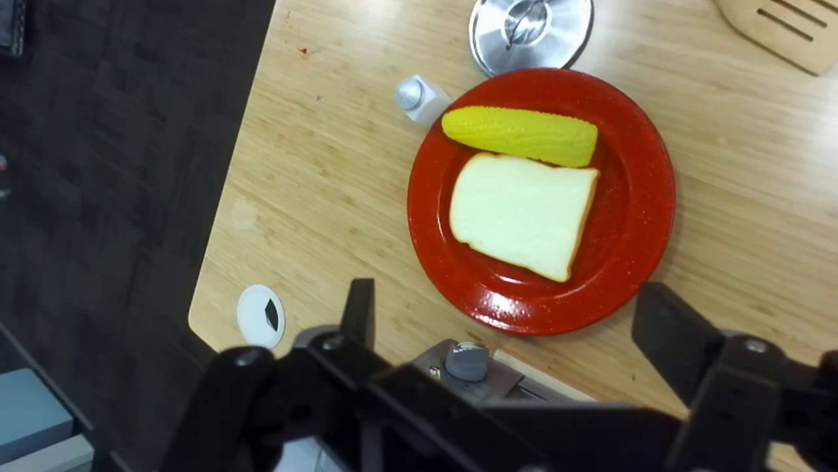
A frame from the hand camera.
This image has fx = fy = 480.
viewer distance to the bread slice: 46.5 centimetres
the bread slice_width: 13.4 centimetres
the plate distance to camera: 48.5 centimetres
